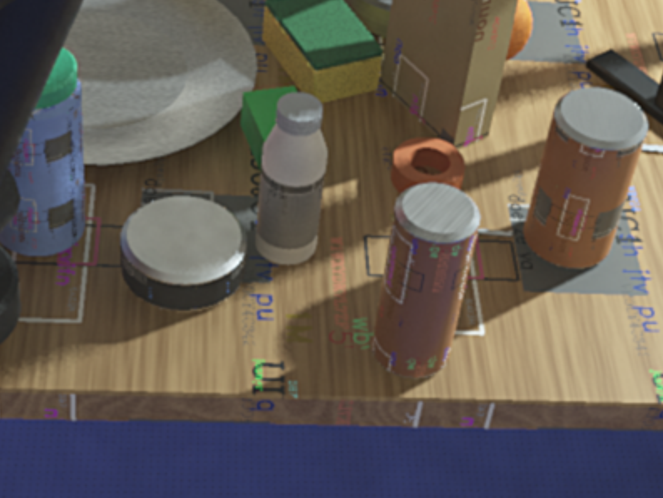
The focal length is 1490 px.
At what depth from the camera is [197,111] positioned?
3.783 ft

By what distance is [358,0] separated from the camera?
1.251 meters

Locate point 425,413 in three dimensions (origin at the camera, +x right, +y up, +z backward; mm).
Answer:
(62, -109, -992)

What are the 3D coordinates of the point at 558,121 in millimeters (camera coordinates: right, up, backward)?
(155, 87, -1015)

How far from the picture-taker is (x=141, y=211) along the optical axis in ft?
3.390

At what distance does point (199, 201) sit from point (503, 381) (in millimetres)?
245

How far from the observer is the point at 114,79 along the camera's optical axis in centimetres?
118.2

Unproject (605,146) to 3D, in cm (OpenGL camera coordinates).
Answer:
(18.5, 6.9, -100.0)

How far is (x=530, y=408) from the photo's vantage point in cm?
99.3

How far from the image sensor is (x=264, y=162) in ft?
3.318

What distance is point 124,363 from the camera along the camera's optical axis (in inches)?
38.60

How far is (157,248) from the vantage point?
100.9cm

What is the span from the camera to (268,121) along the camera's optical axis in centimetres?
111.9
